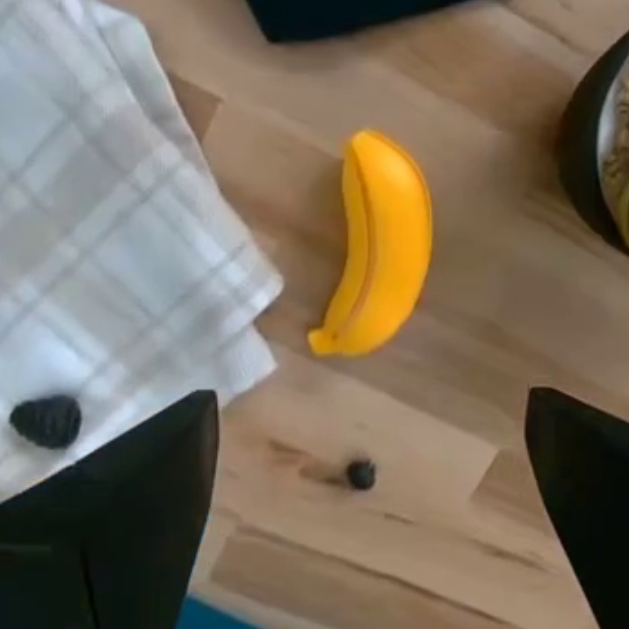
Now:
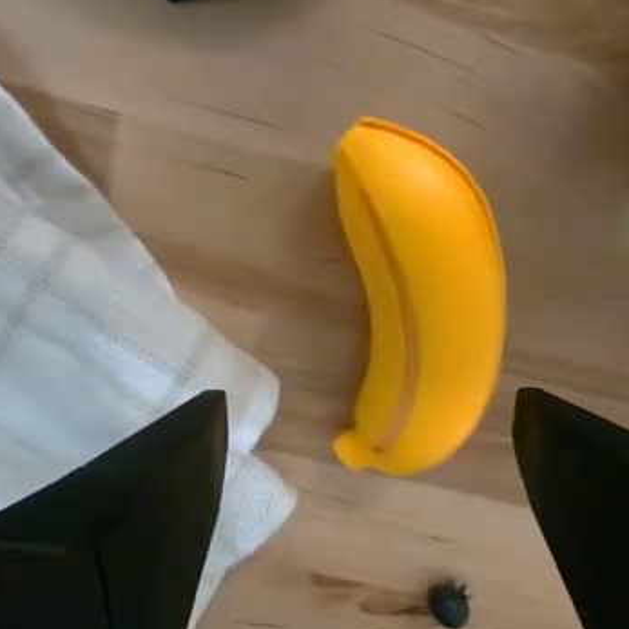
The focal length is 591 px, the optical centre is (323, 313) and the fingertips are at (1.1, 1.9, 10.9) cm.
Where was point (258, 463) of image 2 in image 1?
[255, 332]
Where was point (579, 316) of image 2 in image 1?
[473, 283]
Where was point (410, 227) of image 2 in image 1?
[384, 194]
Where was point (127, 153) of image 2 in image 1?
[219, 123]
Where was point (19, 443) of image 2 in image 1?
[113, 283]
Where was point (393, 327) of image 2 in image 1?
[361, 258]
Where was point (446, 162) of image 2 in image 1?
[410, 165]
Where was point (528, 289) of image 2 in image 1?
[444, 259]
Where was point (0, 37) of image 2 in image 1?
[164, 40]
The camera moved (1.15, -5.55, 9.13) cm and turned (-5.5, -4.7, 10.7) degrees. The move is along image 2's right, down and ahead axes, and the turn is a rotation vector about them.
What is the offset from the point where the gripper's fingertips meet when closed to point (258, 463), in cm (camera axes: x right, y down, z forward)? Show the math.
Match in image 1: (255, 332)
Lens distortion: small
Corrected for the turn = (255, 332) rotated by (5.5, 4.7, -10.7) degrees = (303, 283)
Shift in y = 283 − 463 = -180 px
Pixels from centre = 283 − 313 = -30 px
Depth = (focal length × move down − pixels from centre × move ahead) ÷ shift = (591 × (-5.55) − (-30) × 9.13) ÷ (-180) = (-3280.05 − (-273.9)) ÷ (-180) = -3006.15 ÷ (-180) = 16.7 cm
Right of the camera = (x − centre x) × depth ÷ focal length = (258 − 323) × 16.7 ÷ 591 = -1.8 cm
Down from the camera = (y − centre y) × depth ÷ focal length = (463 − 313) × 16.7 ÷ 591 = 4.2 cm
From the fingertips = (right, down, depth) − fingertips = (-1.8, 4.2, 16.7) − (1.1, 1.9, 10.9) = (-2.9, 2.3, 5.8) cm
Would the fingertips close on that exact spot? no
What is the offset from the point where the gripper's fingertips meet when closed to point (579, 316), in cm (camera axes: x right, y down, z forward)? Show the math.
Match in image 1: (473, 283)
Lens distortion: small
Corrected for the turn = (473, 283) rotated by (5.5, 4.7, -10.7) degrees = (514, 191)
Shift in y = 191 − 316 = -125 px
Pixels from centre = 191 − 313 = -122 px
Depth = (focal length × move down − pixels from centre × move ahead) ÷ shift = (591 × (-5.55) − (-122) × 9.13) ÷ (-125) = (-3280.05 − (-1113.86)) ÷ (-125) = -2166.19 ÷ (-125) = 17.3 cm
Right of the camera = (x − centre x) × depth ÷ focal length = (579 − 323) × 17.3 ÷ 591 = 7.5 cm
Down from the camera = (y − centre y) × depth ÷ focal length = (316 − 313) × 17.3 ÷ 591 = 0.1 cm
From the fingertips = (right, down, depth) − fingertips = (7.5, 0.1, 17.3) − (1.1, 1.9, 10.9) = (6.4, -1.8, 6.4) cm
Would the fingertips close on that exact spot? no
